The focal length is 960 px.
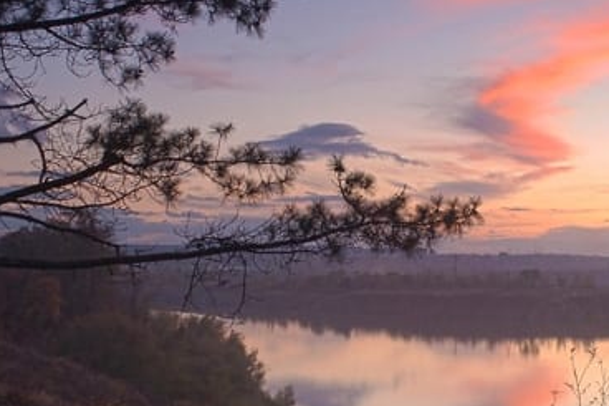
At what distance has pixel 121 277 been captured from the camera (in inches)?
374

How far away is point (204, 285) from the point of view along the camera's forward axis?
831 centimetres

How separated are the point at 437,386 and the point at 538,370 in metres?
7.76

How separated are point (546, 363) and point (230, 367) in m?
20.7

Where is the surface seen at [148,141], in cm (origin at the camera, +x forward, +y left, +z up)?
(828, 126, 50)

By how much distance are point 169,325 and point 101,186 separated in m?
41.6

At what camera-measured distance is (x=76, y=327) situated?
4392 cm

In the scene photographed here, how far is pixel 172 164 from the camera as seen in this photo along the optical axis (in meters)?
8.38

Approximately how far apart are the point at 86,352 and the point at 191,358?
4222 millimetres

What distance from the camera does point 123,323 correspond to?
143 feet

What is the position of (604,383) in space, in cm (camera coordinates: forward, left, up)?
(809, -261, -157)

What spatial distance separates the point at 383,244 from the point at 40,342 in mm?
37248

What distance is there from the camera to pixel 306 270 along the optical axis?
374 inches

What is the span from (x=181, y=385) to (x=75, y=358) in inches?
197

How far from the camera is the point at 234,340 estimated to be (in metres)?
45.9

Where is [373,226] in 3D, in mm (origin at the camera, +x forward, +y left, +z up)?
(7899, -570, -192)

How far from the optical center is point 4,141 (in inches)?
350

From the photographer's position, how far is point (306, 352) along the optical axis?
6796 cm
